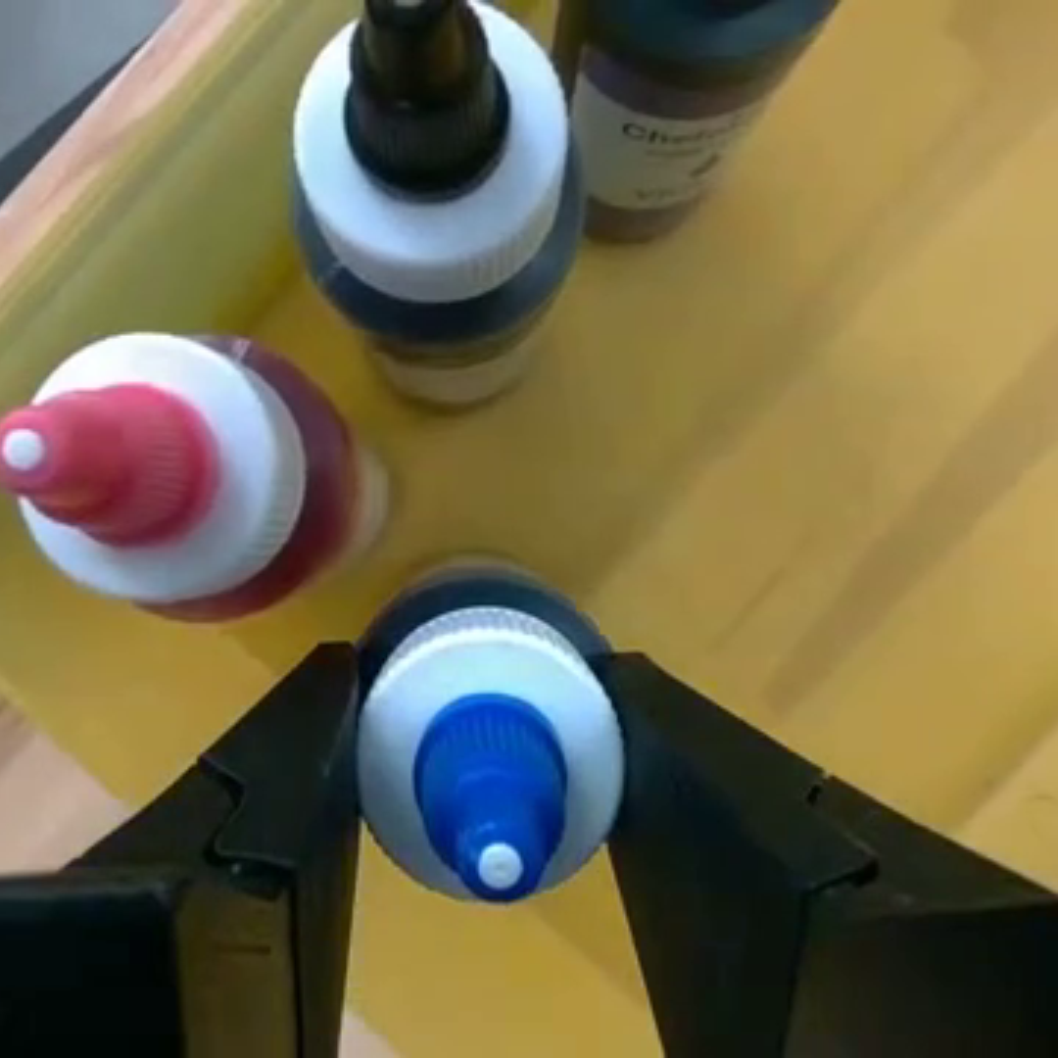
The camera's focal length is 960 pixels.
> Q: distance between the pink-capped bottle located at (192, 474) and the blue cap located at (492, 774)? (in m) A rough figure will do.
My estimate is 0.04 meters.
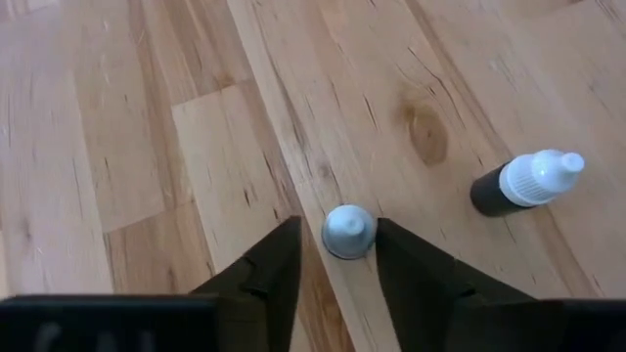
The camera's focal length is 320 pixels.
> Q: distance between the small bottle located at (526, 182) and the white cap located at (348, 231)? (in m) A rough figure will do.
My estimate is 0.06 meters.
